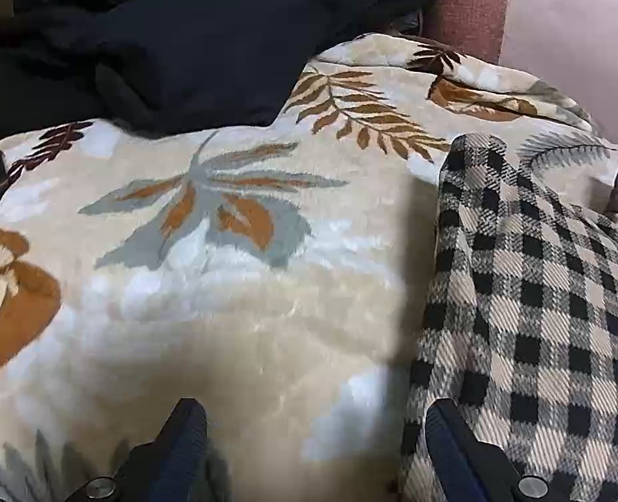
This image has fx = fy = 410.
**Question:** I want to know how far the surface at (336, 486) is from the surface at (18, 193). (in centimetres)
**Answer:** about 29.8 cm

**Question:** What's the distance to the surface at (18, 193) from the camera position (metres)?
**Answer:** about 0.258 m

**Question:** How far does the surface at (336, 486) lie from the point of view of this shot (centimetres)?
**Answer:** about 13.5 cm

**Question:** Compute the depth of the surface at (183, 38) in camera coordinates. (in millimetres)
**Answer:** about 282 mm

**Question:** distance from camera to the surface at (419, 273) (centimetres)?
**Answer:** about 21.9 cm

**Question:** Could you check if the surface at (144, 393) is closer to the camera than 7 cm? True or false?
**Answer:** false

